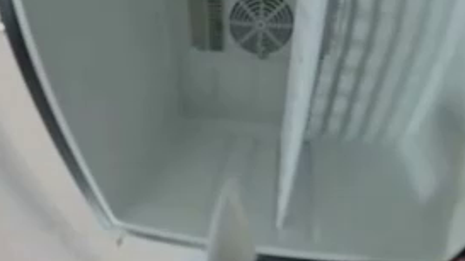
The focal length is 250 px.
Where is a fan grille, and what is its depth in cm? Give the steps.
Position in the image: (259, 19)
Edge pixels: (239, 45), (283, 0)
Size in the image = √((283 - 239)² + (45 - 0)²) = 63 px
Real size ≈ 7.9 cm
Distance = focal length × real size / size in the image = 250 × 7.9 / 63 = 31.3 cm
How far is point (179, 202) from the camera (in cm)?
31.0
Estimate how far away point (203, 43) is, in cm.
34.1
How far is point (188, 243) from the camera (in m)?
0.282
